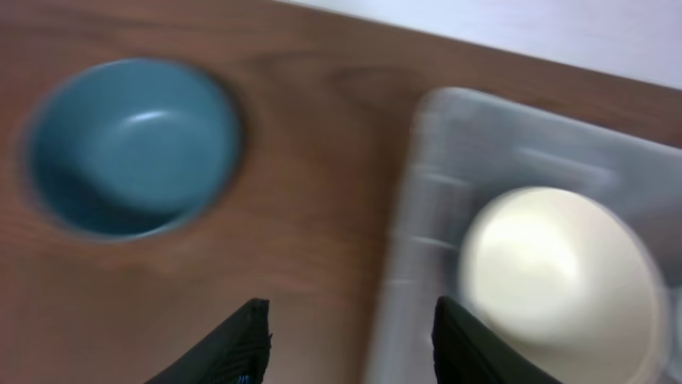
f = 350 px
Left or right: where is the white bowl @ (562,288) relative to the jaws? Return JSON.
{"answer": "right"}

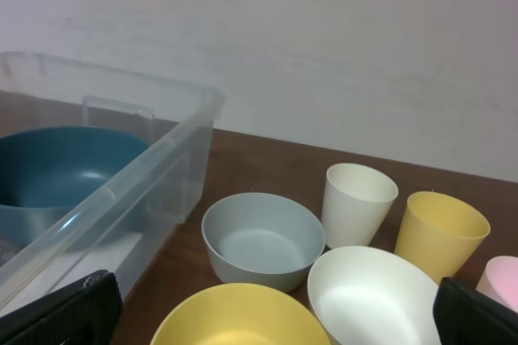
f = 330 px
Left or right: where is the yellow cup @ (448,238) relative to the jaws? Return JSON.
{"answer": "right"}

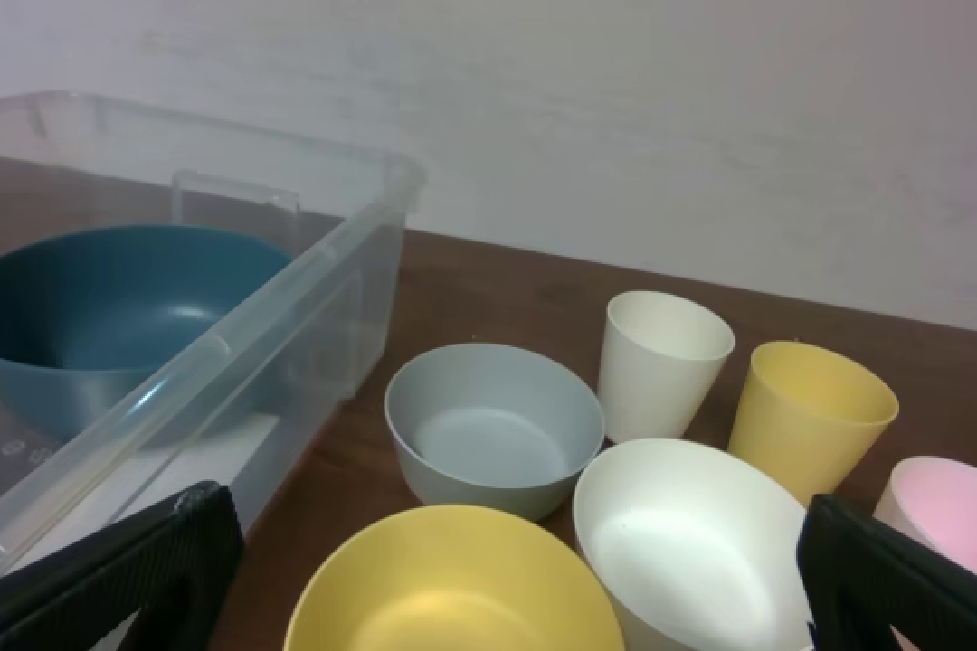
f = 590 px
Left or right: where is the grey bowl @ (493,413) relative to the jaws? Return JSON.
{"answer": "left"}

